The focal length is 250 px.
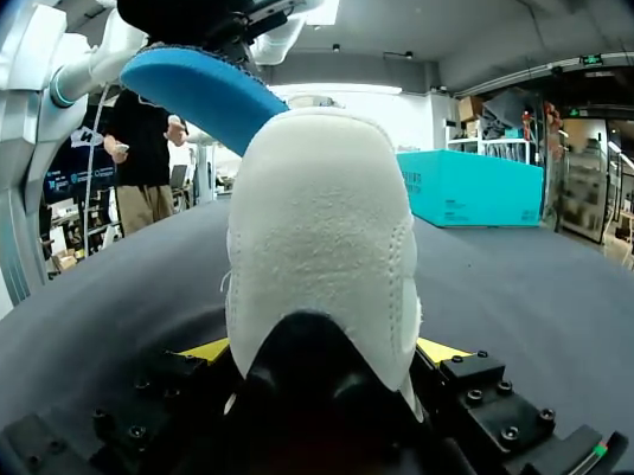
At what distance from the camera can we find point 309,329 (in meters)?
0.06

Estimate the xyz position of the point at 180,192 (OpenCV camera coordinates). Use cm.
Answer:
(-127.9, -43.5, 207.0)

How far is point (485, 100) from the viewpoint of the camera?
3413mm

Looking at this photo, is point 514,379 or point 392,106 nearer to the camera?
point 514,379

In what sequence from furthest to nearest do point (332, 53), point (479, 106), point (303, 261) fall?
1. point (332, 53)
2. point (479, 106)
3. point (303, 261)

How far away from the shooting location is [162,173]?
120.0 centimetres

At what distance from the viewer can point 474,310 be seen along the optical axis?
0.16 meters

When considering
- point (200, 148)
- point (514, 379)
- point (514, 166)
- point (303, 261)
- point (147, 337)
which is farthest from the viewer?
point (200, 148)

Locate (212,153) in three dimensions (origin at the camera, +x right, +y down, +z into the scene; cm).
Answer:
(-93.7, -76.2, 201.7)

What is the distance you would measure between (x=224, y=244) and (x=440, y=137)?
520.0 centimetres

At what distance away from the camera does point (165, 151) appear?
1.17 metres

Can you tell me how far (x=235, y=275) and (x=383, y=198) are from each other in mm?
53

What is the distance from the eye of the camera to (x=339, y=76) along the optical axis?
4092 millimetres

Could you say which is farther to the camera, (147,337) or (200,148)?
(200,148)

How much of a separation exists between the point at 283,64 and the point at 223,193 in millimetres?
4157

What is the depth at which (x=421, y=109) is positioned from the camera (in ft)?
14.17

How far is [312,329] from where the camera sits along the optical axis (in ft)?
0.21

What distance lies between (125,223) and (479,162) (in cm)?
149.0

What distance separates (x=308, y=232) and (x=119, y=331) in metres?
0.19

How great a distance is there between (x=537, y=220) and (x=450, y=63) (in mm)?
5009

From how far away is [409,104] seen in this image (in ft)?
14.13

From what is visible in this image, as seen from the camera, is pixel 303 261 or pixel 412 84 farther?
pixel 412 84

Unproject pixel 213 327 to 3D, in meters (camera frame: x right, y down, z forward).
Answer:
(-0.075, 0.064, 0.162)
